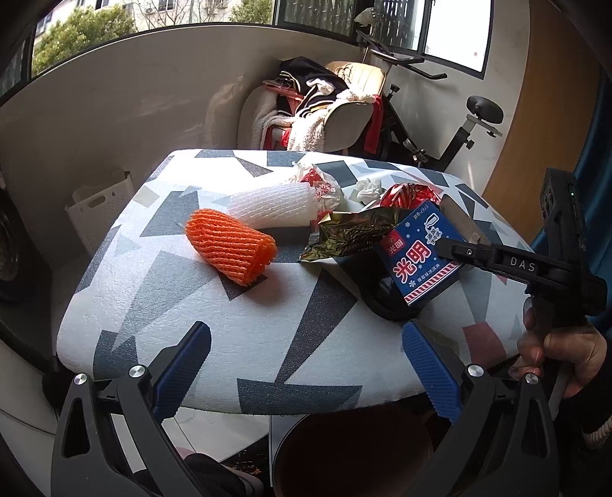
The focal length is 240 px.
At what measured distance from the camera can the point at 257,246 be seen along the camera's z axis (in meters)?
0.25

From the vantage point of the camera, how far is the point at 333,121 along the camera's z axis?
0.82 metres

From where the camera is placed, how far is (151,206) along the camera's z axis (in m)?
0.37

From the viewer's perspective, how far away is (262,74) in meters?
0.99

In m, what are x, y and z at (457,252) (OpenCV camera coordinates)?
(0.136, -0.001, 0.177)

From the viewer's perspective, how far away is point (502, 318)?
0.26 meters

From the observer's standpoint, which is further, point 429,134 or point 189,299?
point 429,134

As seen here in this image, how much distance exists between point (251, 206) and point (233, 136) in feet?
3.52

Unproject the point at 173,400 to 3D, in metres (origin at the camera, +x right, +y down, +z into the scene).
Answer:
(-0.051, 0.057, 0.068)

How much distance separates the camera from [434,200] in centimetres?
29.6

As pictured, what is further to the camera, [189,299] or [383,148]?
[383,148]

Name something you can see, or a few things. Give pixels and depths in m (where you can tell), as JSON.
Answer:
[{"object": "gold wrapper", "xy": [349, 235], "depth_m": 0.241}, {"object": "patterned table", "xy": [160, 306], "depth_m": 0.236}, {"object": "orange foam net", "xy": [231, 246]}, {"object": "blue carton", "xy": [420, 254], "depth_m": 0.226}, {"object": "white foam net", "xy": [272, 205]}, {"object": "brown bin", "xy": [352, 451]}]

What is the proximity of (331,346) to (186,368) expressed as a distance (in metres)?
0.17

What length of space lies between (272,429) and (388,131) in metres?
1.46

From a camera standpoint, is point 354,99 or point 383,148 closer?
point 354,99

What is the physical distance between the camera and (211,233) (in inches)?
10.40

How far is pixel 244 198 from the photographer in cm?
32.0

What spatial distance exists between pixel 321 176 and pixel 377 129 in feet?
2.81
